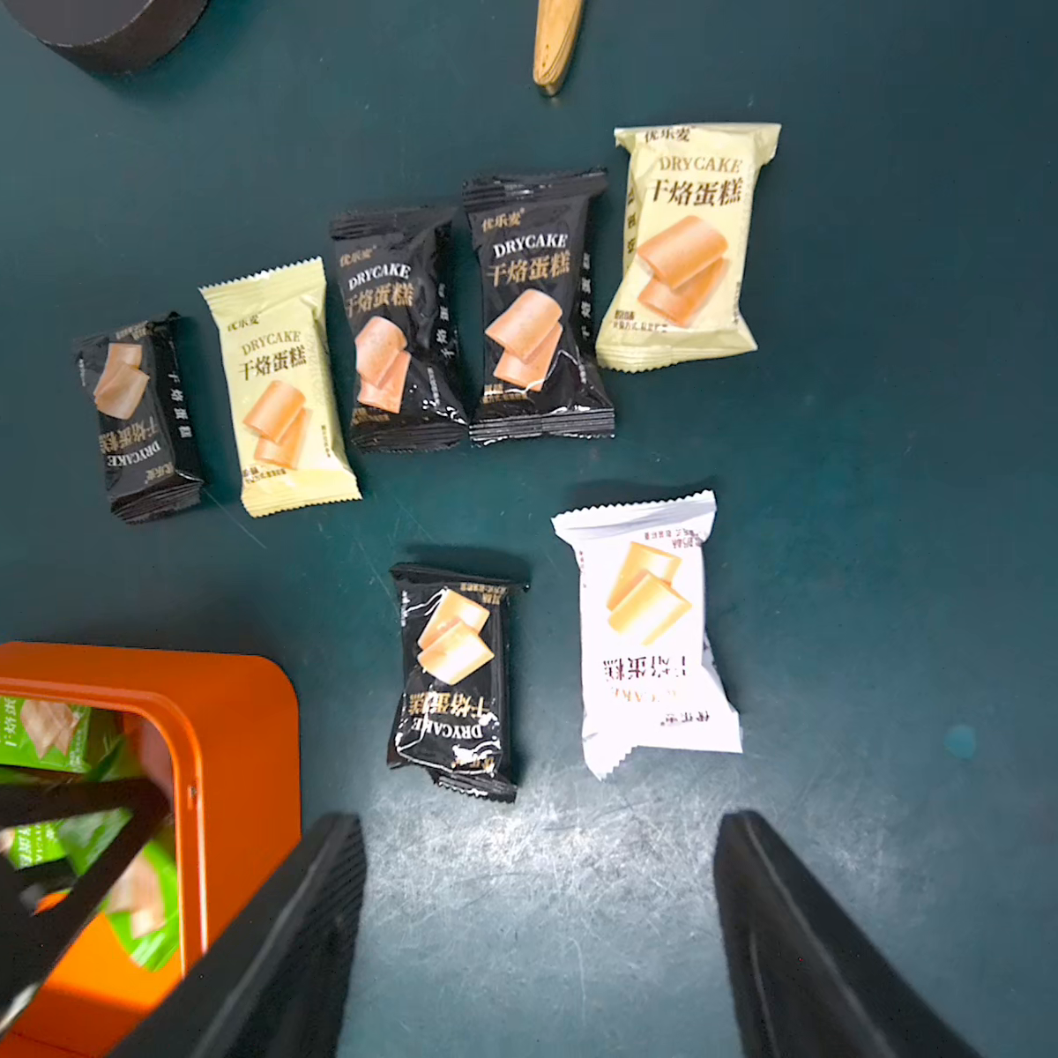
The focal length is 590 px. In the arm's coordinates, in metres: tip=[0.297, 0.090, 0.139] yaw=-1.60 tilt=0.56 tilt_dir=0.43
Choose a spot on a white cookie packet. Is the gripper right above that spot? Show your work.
White cookie packet: at (657, 699)
Going straight down, the gripper lands at: (603, 689)
Error right in the picture ≈ 0.018 m
Error up in the picture ≈ -0.002 m
Picture right, in the arm's axes = (cos(yaw), sin(yaw)) = (cos(-1.60), sin(-1.60)) = (-0.029, -1.000)
Picture up, in the arm's axes = (-sin(yaw), cos(yaw)) = (1.000, -0.029)
Move = error right * picture right + error up * picture up = 0.018 * (-0.029, -1.000) + (-0.002) * (1.000, -0.029) = (-0.003, -0.018) m
Target = tip + move = (0.297, 0.090) + (-0.003, -0.018) = (0.294, 0.072) m
Distance to move = sqrt((-0.003)^2 + (-0.018)^2) = 0.018 m
Lined up (within 0.02 m)? 0.018 < 0.02, so yes
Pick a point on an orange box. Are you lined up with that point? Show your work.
Orange box: at (216, 703)
Going straight down, the gripper lands at: (603, 689)
Error right in the picture ≈ -0.142 m
Error up in the picture ≈ -0.009 m
Picture right, in the arm's axes = (cos(yaw), sin(yaw)) = (cos(-1.60), sin(-1.60)) = (-0.029, -1.000)
Picture up, in the arm's axes = (-sin(yaw), cos(yaw)) = (1.000, -0.029)
Move = error right * picture right + error up * picture up = -0.142 * (-0.029, -1.000) + (-0.009) * (1.000, -0.029) = (-0.005, 0.142) m
Target = tip + move = (0.297, 0.090) + (-0.005, 0.142) = (0.292, 0.232) m
Distance to move = sqrt((-0.005)^2 + 0.142^2) = 0.142 m
Lined up (within 0.02 m)? 0.142 >= 0.02, so no
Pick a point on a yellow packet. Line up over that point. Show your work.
Yellow packet: at (269, 310)
Going straight down, the gripper lands at: (603, 689)
Error right in the picture ≈ -0.137 m
Error up in the picture ≈ 0.137 m
Picture right, in the arm's axes = (cos(yaw), sin(yaw)) = (cos(-1.60), sin(-1.60)) = (-0.029, -1.000)
Picture up, in the arm's axes = (-sin(yaw), cos(yaw)) = (1.000, -0.029)
Move = error right * picture right + error up * picture up = -0.137 * (-0.029, -1.000) + 0.137 * (1.000, -0.029) = (0.141, 0.133) m
Target = tip + move = (0.297, 0.090) + (0.141, 0.133) = (0.438, 0.223) m
Distance to move = sqrt(0.141^2 + 0.133^2) = 0.194 m
Already lined up (within 0.02 m)? 0.194 >= 0.02, so no
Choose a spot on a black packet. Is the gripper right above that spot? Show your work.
Black packet: at (527, 214)
Going straight down, the gripper lands at: (603, 689)
Error right in the picture ≈ -0.027 m
Error up in the picture ≈ 0.158 m
Picture right, in the arm's axes = (cos(yaw), sin(yaw)) = (cos(-1.60), sin(-1.60)) = (-0.029, -1.000)
Picture up, in the arm's axes = (-sin(yaw), cos(yaw)) = (1.000, -0.029)
Move = error right * picture right + error up * picture up = -0.027 * (-0.029, -1.000) + 0.158 * (1.000, -0.029) = (0.159, 0.022) m
Target = tip + move = (0.297, 0.090) + (0.159, 0.022) = (0.456, 0.112) m
Distance to move = sqrt(0.159^2 + 0.022^2) = 0.161 m
Lined up (within 0.02 m)? 0.161 >= 0.02, so no
